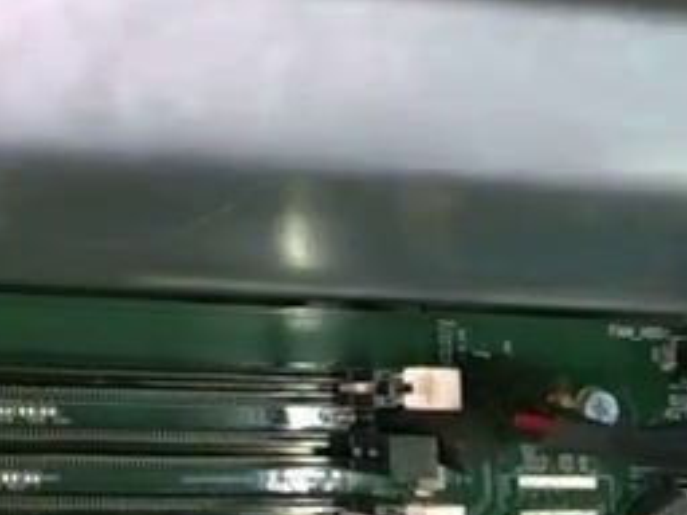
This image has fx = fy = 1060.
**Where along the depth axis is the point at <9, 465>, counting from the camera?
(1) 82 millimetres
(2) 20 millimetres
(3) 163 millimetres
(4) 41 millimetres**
(3) 163 millimetres

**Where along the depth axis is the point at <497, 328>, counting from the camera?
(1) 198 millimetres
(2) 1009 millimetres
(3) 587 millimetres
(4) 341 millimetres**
(1) 198 millimetres

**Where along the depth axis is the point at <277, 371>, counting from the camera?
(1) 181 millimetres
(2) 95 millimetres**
(1) 181 millimetres

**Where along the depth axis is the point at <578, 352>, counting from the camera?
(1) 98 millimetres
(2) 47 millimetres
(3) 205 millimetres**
(3) 205 millimetres

